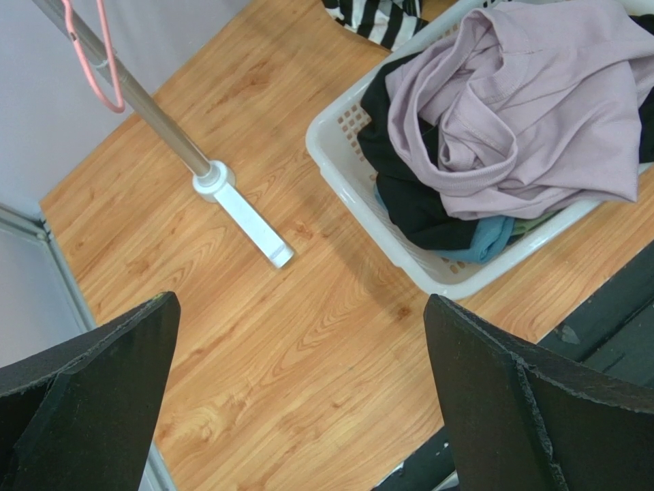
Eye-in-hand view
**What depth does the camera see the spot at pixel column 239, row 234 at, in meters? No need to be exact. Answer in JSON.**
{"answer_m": 0.62}

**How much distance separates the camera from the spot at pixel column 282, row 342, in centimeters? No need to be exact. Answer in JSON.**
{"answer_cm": 54}

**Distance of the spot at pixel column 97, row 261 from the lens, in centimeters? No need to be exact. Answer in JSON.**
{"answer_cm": 68}

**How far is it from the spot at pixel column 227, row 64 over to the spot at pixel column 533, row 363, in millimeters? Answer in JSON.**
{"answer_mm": 760}

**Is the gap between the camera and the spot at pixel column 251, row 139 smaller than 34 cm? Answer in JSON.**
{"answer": false}

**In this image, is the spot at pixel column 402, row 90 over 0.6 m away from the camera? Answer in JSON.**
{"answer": false}

